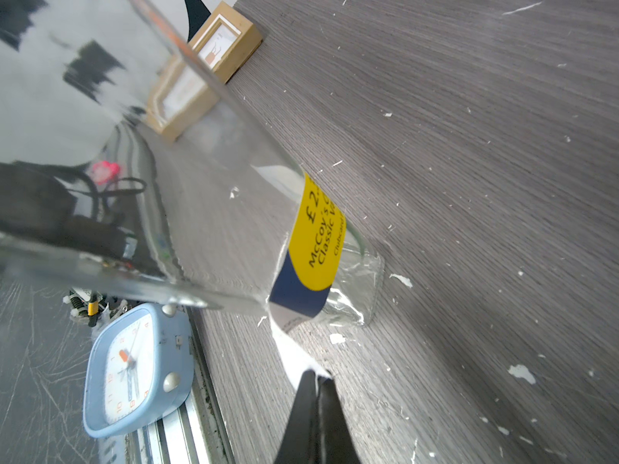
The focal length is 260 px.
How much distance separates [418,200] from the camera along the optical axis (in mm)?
184

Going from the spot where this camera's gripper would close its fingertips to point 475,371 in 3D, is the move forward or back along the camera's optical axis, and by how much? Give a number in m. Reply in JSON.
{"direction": "forward", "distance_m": 0.044}

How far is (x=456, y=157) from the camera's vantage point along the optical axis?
0.180 m

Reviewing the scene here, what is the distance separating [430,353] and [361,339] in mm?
43

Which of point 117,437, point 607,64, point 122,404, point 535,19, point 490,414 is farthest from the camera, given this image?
point 117,437

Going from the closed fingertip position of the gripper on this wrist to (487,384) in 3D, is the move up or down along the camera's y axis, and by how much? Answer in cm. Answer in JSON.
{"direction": "down", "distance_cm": 2.4}

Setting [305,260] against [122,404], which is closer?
[305,260]

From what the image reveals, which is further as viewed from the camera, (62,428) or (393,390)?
(62,428)

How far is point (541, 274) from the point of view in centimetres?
13.7

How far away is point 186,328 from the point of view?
252 millimetres

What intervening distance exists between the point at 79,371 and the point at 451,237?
43.1cm

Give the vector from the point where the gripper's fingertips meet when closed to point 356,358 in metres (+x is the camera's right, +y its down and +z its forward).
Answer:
(0.027, 0.027, 0.077)

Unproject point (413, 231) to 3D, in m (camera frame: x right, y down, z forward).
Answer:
(0.073, 0.000, 0.179)

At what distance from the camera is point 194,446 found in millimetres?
214

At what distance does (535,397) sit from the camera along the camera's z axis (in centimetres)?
12.4

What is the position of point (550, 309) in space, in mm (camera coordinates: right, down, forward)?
(126, 38, 131)

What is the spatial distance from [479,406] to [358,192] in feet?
0.488

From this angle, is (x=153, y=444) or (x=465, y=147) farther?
(x=153, y=444)

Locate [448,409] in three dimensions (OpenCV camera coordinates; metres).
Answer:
(0.076, 0.091, 0.139)

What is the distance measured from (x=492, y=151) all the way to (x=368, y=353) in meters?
0.150

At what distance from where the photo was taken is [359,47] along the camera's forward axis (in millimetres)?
265

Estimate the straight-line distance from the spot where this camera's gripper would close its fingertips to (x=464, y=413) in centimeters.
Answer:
9.7

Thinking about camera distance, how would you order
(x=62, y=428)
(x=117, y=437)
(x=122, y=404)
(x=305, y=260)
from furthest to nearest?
(x=62, y=428) → (x=117, y=437) → (x=122, y=404) → (x=305, y=260)

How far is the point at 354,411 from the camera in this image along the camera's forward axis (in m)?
0.162

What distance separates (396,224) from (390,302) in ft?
0.173

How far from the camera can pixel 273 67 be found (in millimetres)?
330
